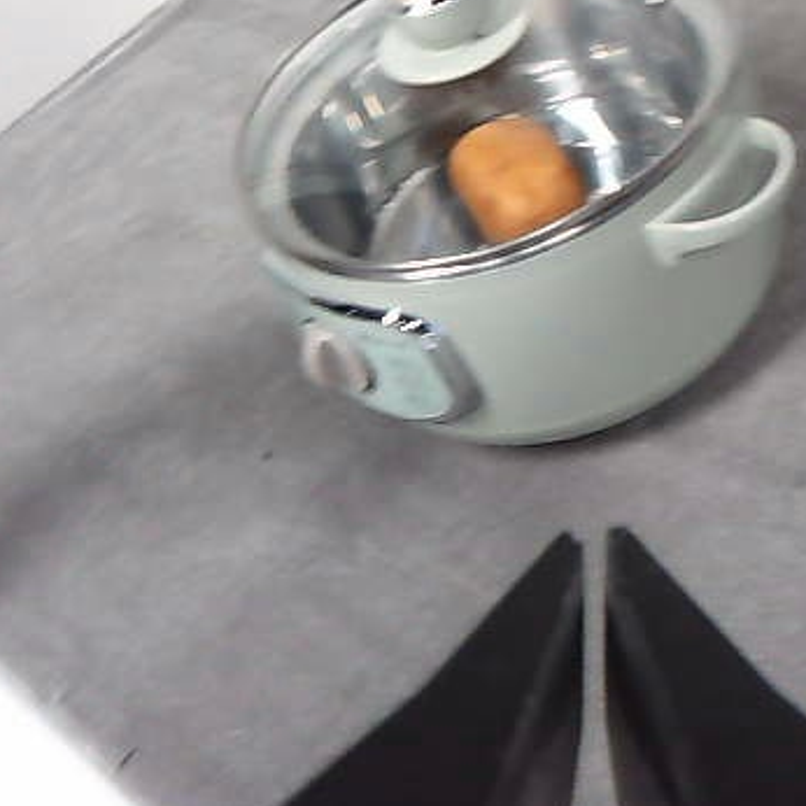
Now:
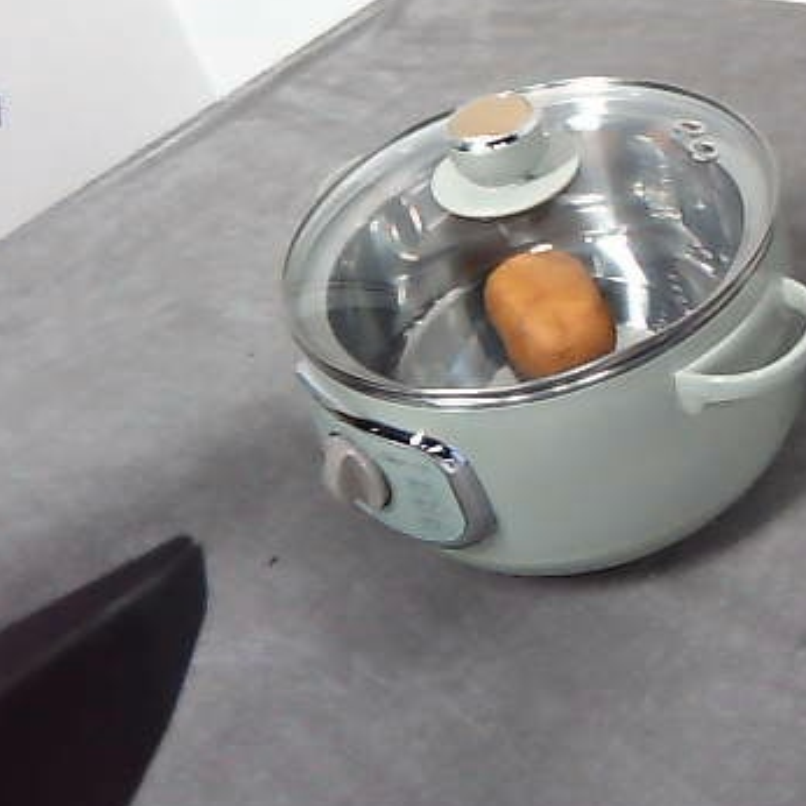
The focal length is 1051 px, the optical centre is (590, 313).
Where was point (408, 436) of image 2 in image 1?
[383, 314]
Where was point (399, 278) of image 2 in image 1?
[364, 165]
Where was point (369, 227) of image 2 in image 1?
[322, 111]
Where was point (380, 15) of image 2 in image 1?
out of view
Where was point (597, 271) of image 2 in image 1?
[564, 138]
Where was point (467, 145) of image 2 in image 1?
[407, 7]
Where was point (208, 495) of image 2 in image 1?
[196, 399]
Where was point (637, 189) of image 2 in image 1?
[597, 49]
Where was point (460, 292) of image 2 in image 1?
[427, 172]
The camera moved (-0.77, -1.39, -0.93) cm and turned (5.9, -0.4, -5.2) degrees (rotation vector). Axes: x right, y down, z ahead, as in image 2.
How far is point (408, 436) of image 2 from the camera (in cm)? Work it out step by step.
Match in image 1: (383, 314)
Lens distortion: small
Without the rotation = (383, 314) rotated by (-5.9, 0.4, 5.2) degrees = (386, 404)
Disparity in y = 404 - 436 = -32 px
Pixels from centre = 404 - 313 = 91 px
Depth = (focal length · move down - pixels from centre · move ahead) / disparity = (1051 · (-1.39) - 91 · (-0.93)) / (-32) = (-1460.89 - (-84.63)) / (-32) = -1376.26 / (-32) = 43.0 cm
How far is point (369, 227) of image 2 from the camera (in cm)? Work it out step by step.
Match in image 1: (322, 111)
Lens distortion: small
Without the rotation = (322, 111) rotated by (-5.9, 0.4, 5.2) degrees = (348, 199)
Disparity in y = 199 - 227 = -28 px
Pixels from centre = 199 - 313 = -114 px
Depth = (focal length · move down - pixels from centre · move ahead) / disparity = (1051 · (-1.39) - (-114) · (-0.93)) / (-28) = (-1460.89 - 106.02) / (-28) = -1566.91 / (-28) = 56.0 cm
